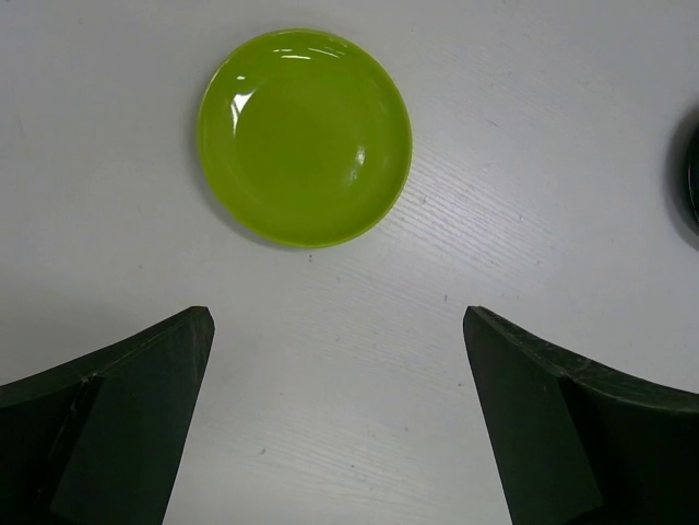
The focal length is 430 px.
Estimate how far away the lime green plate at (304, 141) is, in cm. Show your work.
Actual size ≈ 14.8 cm
Opposite edges: (206, 89), (401, 186)
Size in the image = √((401 − 206)² + (186 − 89)²) = 218 px
Depth = focal length × actual size / size in the image = 430 × 14.8 / 218 = 29.2 cm
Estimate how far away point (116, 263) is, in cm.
28.4
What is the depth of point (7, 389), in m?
0.078
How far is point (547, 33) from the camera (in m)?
0.349
